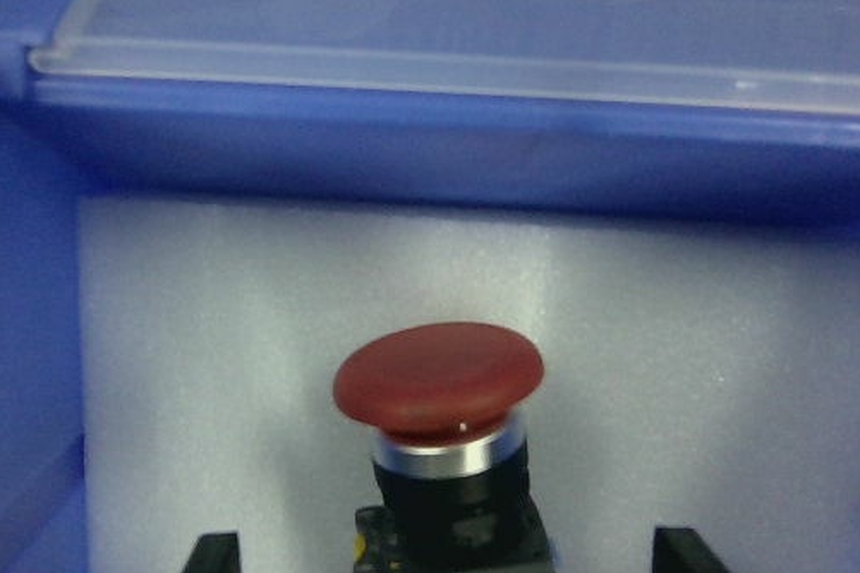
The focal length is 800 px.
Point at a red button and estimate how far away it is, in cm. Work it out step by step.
Location: (433, 383)
Edges: (335, 383), (538, 383)
Size in pixels = 538 - 335 = 203 px
Physical size ~ 3.8 cm
Distance = focal length * physical size / size in pixels = 800 * 3.8 / 203 = 15.0 cm
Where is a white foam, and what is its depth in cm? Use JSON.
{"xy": [718, 397], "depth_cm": 16.9}
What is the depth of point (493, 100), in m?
0.122
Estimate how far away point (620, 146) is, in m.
0.129
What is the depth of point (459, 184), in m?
0.152
